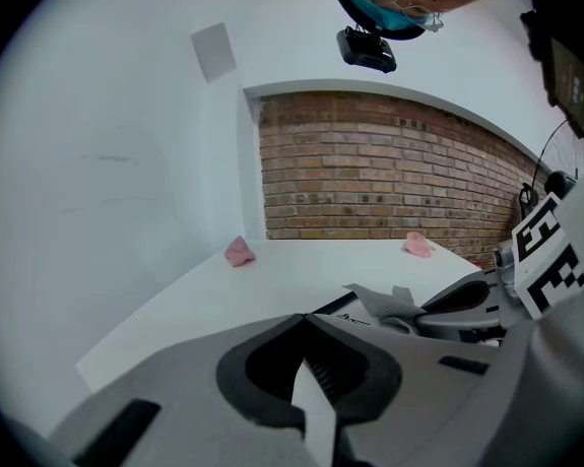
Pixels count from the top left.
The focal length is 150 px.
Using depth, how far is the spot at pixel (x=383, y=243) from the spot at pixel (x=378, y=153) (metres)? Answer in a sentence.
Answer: A straight line from the spot at pixel (x=383, y=243) to the spot at pixel (x=378, y=153) would be 0.468 m long.
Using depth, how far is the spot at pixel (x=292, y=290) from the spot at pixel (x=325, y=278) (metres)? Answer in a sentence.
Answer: A straight line from the spot at pixel (x=292, y=290) to the spot at pixel (x=325, y=278) would be 0.079 m long.
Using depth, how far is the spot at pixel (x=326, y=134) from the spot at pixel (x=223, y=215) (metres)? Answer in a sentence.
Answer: A straight line from the spot at pixel (x=326, y=134) to the spot at pixel (x=223, y=215) would be 0.601 m long.
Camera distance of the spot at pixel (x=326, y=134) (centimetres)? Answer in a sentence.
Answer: Along the camera's viewing axis, the spot at pixel (x=326, y=134) is 66.0 cm out.
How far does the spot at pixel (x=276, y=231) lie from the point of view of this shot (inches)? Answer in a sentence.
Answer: The camera is separated from the spot at pixel (x=276, y=231) by 31.8 in.
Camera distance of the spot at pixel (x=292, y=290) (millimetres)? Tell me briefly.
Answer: The depth of the spot at pixel (x=292, y=290) is 273 mm.
